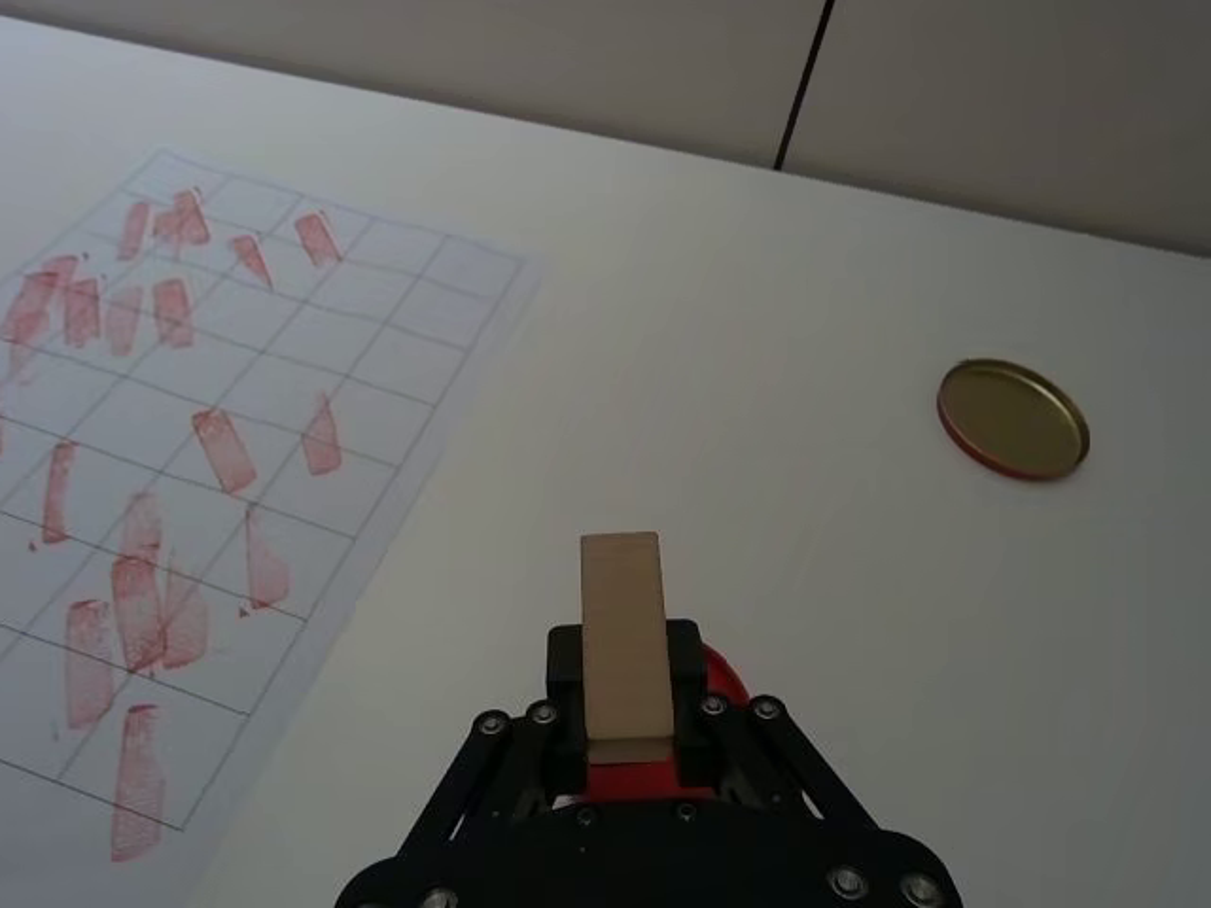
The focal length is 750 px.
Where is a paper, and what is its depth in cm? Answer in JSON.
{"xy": [229, 436], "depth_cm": 28.0}
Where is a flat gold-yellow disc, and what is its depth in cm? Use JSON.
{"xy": [1013, 419], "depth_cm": 32.6}
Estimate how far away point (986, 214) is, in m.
0.419
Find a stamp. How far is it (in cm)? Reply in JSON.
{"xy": [625, 634], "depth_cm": 15.8}
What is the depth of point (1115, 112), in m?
0.366
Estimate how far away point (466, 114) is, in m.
0.411
